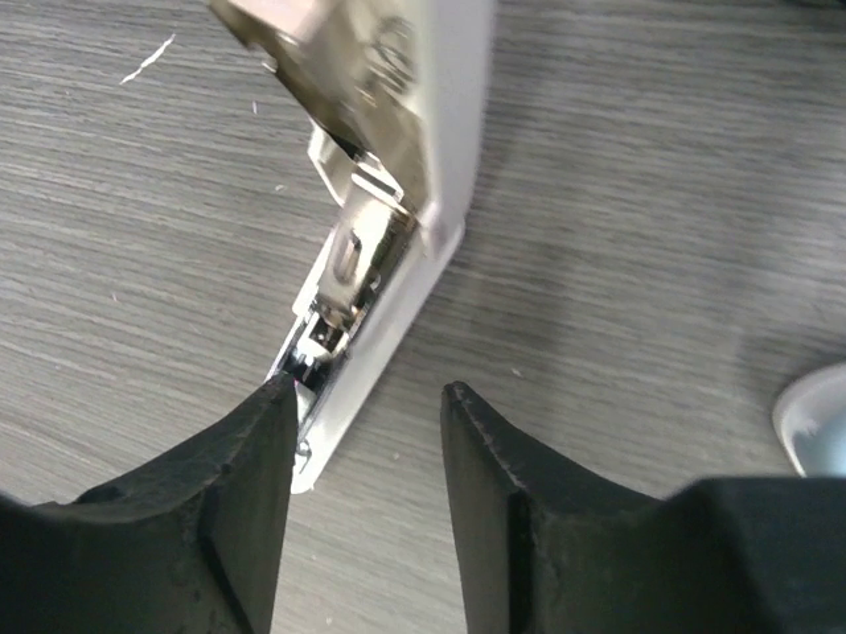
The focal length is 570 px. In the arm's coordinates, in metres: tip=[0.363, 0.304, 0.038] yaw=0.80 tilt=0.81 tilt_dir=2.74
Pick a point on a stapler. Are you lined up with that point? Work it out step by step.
Stapler: at (380, 65)
Where the gripper would land if it went straight down: (395, 375)
Error right in the image ≈ 0.026 m, ignoring height (the point only appears left of the landing spot because of the viewpoint)
Error up in the image ≈ 0.062 m
Image right, in the arm's axes = (cos(yaw), sin(yaw)) = (cos(0.80), sin(0.80)) = (0.697, 0.717)
Image up, in the arm's axes = (-sin(yaw), cos(yaw)) = (-0.717, 0.697)
Move = error right * image right + error up * image up = 0.026 * (0.697, 0.717) + 0.062 * (-0.717, 0.697) = (-0.026, 0.062) m
Goal = tip + move = (0.363, 0.304) + (-0.026, 0.062) = (0.337, 0.366) m
Length of the move = sqrt((-0.026)^2 + 0.062^2) = 0.067 m
Lined up (within 0.02 m)? 0.067 >= 0.02, so no
